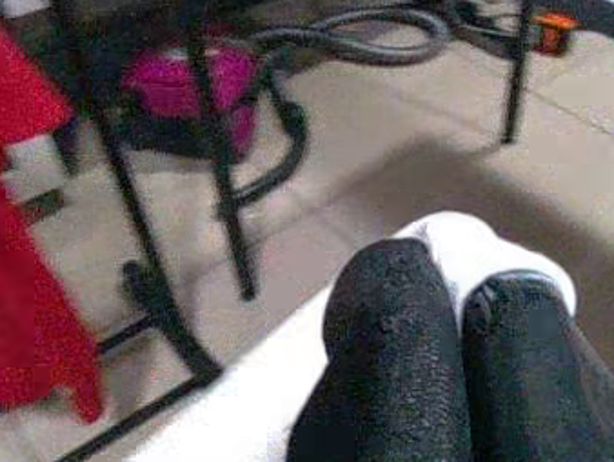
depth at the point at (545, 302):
7.5 centimeters
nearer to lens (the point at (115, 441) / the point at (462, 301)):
the point at (462, 301)
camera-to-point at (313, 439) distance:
6.7 centimeters
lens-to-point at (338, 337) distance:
7.5 centimeters
